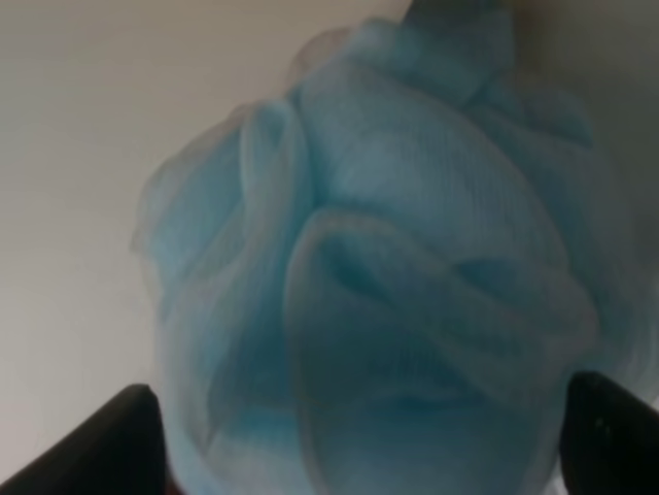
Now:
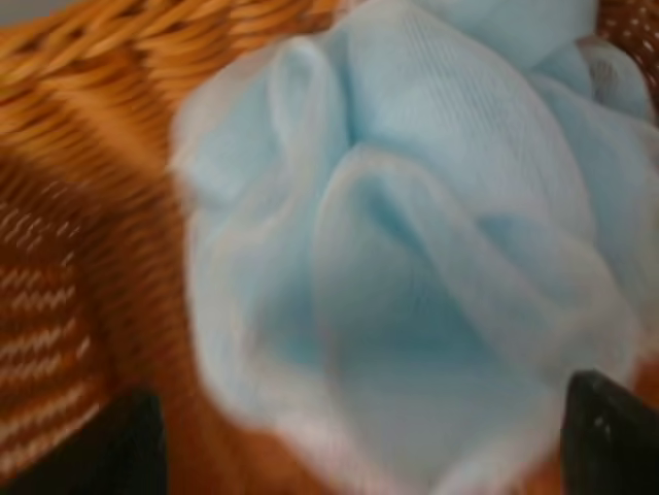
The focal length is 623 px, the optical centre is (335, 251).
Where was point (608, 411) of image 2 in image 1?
on the gripper
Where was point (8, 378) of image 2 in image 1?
out of view
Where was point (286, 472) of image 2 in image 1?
out of view
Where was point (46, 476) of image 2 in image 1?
on the gripper
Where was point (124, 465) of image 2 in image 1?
on the gripper
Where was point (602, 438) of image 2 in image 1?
on the gripper
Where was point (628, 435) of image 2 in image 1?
on the gripper
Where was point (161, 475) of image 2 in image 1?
on the gripper
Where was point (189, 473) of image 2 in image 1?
out of view
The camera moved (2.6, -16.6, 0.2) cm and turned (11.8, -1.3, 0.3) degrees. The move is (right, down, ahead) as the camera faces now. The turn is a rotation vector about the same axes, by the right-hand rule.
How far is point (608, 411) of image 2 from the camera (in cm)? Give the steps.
Match in image 1: it moves with the camera, so can't triangulate
Estimated depth ≈ 10.4 cm
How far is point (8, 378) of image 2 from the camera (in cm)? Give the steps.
Match in image 1: out of view, so can't triangulate
Estimated depth ≈ 22.5 cm
